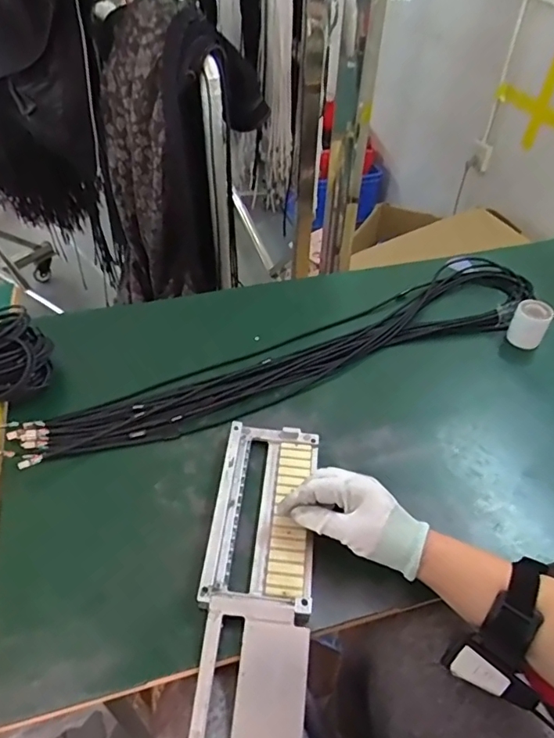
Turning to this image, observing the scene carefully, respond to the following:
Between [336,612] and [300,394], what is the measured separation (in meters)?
0.256

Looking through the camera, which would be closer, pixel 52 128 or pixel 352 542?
pixel 352 542

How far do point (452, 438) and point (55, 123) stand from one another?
90.7cm

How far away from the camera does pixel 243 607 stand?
18.11 inches

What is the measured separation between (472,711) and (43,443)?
0.489 meters

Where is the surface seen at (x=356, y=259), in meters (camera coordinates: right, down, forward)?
(0.273, -0.374, 1.817)

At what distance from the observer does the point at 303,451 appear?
0.586 metres

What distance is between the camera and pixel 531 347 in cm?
72.0

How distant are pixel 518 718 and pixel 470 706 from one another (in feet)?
0.128

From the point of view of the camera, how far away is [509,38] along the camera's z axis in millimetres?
1433

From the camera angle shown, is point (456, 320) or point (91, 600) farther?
point (456, 320)

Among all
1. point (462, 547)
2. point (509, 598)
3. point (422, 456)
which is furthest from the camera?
point (422, 456)

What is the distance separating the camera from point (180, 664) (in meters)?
0.439

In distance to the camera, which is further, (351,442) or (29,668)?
(351,442)

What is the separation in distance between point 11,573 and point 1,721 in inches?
4.75

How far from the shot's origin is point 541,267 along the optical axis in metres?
0.939

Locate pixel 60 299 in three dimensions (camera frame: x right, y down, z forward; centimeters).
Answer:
(-83.0, -26.6, 201.6)

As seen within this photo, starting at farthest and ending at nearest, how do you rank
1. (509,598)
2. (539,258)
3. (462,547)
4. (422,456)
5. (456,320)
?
(539,258) > (456,320) > (422,456) > (462,547) > (509,598)

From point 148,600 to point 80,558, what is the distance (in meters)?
0.080

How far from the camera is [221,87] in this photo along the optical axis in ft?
2.889

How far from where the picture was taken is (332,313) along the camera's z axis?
34.37 inches

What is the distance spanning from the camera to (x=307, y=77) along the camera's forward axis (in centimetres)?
106.7

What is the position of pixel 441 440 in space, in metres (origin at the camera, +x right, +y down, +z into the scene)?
(0.193, 0.084, 0.622)
